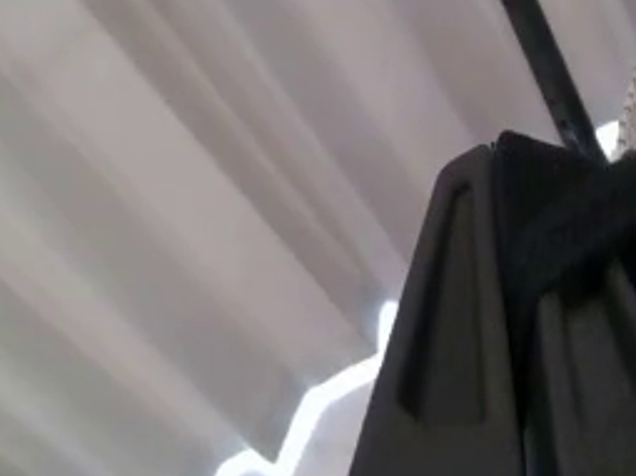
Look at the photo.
- the depth at point (158, 185) in cm?
- Approximately 128 cm.
- Determine whether point (145, 28) is positioned at a distance of less than 60 cm from the camera. (yes/no)
- No
- distance from camera to point (23, 228) in cm?
- Depth: 123 cm.
- What's the depth of point (300, 200) in this frame in cm?
- Looks like 139 cm.
